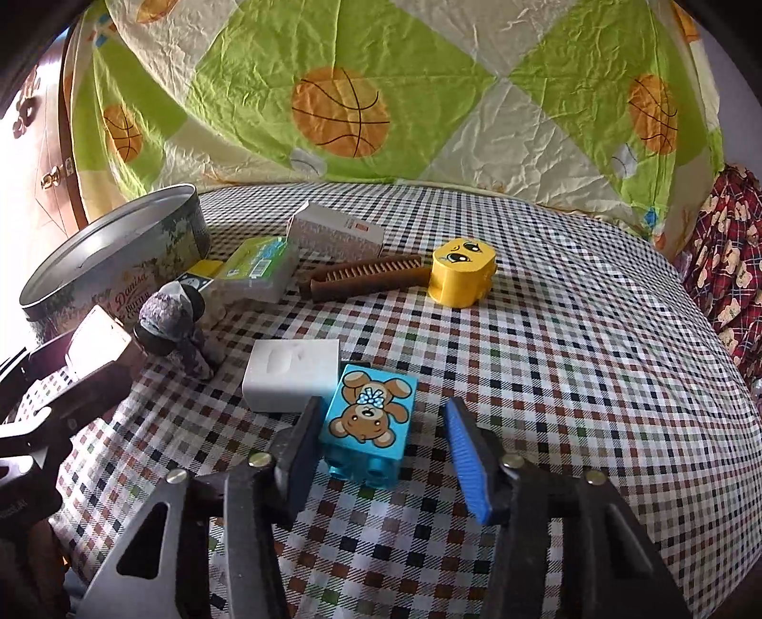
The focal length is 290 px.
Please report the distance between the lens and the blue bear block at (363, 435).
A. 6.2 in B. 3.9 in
B
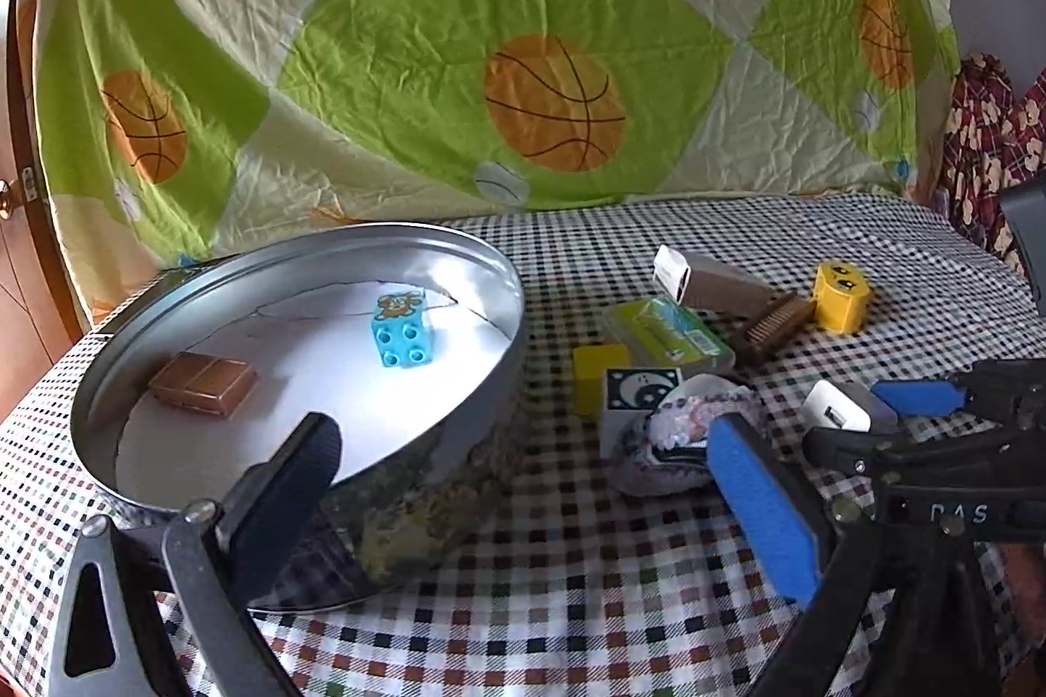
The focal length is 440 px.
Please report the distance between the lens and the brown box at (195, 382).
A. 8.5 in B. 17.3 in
A
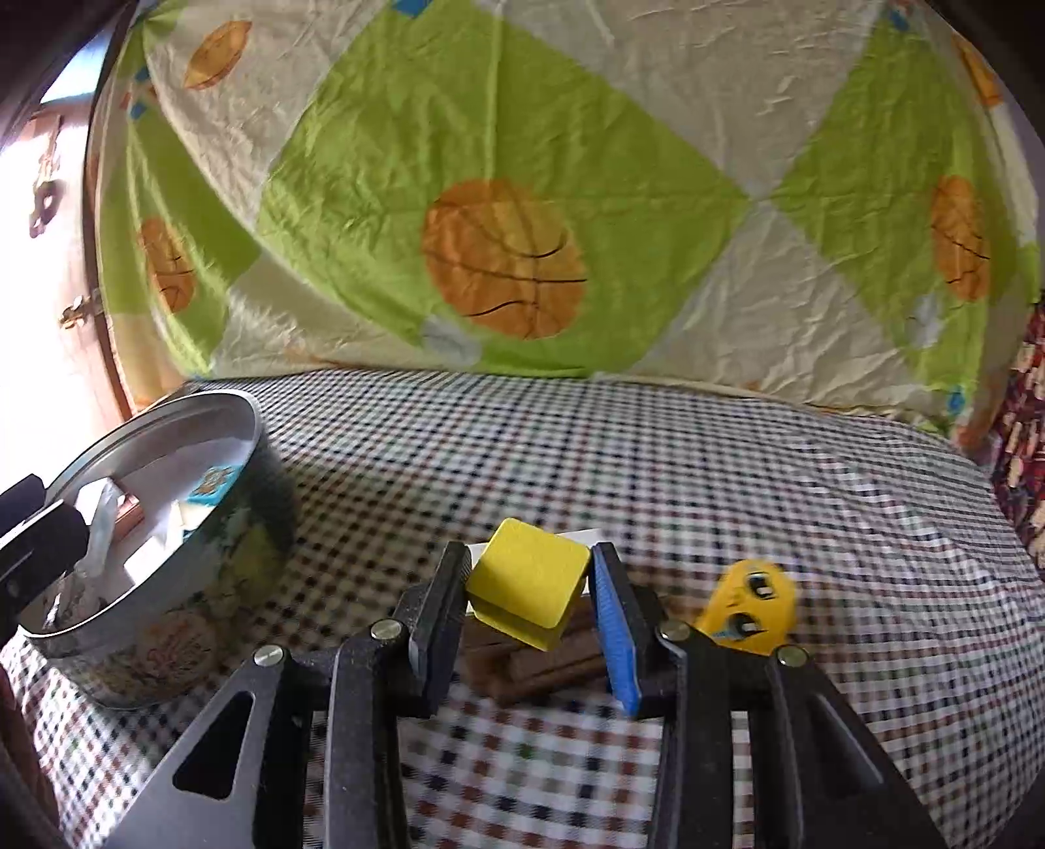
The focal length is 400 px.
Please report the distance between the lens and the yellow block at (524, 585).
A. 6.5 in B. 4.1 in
B
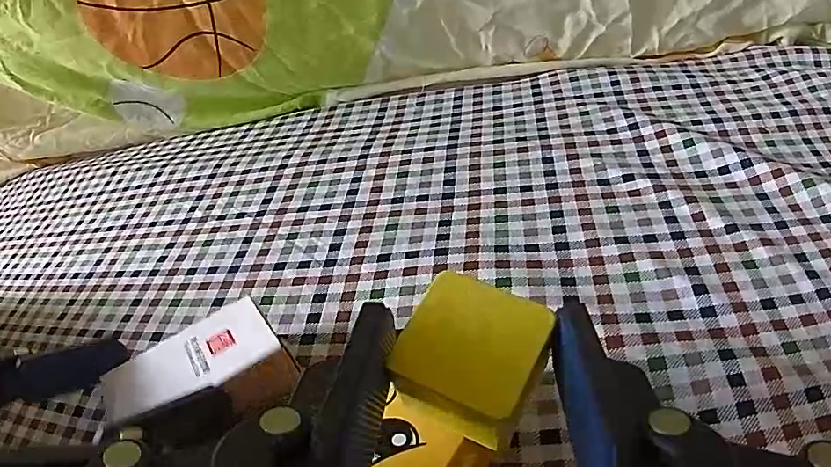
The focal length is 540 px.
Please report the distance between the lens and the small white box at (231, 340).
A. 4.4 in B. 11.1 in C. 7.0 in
C
